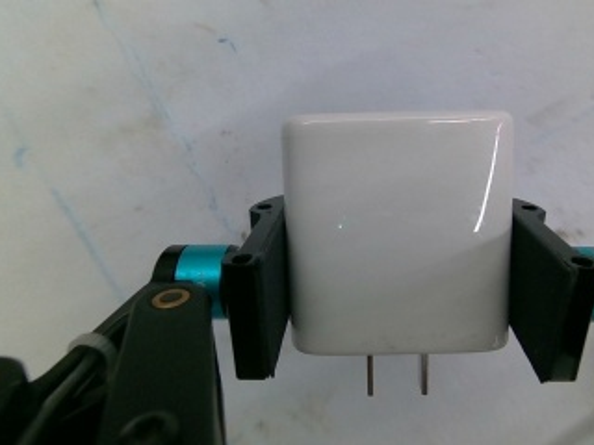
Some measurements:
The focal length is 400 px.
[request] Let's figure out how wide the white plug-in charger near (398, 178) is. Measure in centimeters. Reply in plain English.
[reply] A grasp on the white plug-in charger near (398, 178) requires a jaw opening of about 4.9 centimeters.
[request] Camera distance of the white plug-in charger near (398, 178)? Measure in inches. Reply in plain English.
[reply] The distance from the camera to the white plug-in charger near (398, 178) is 3.4 inches.
